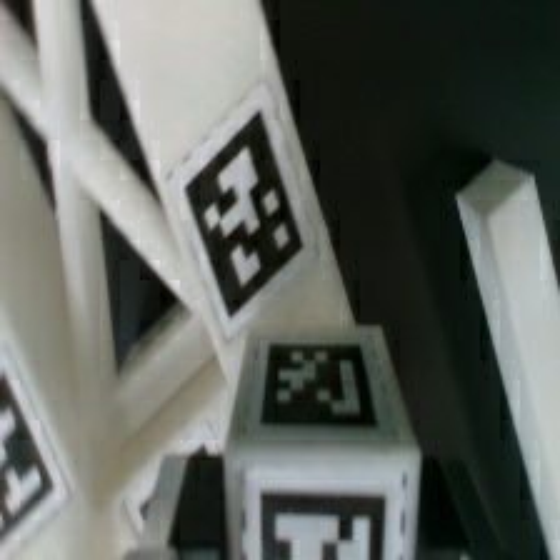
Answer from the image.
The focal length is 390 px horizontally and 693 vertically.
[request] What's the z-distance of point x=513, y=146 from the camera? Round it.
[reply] 19 cm from the camera.
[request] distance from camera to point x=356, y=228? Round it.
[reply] That's 19 cm.
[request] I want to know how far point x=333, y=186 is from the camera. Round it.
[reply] The camera is 19 cm from point x=333, y=186.
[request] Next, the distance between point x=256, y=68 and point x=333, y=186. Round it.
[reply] roughly 11 cm
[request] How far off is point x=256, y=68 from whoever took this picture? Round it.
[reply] Its depth is about 8 cm.
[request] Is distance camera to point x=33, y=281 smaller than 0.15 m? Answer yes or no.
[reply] yes
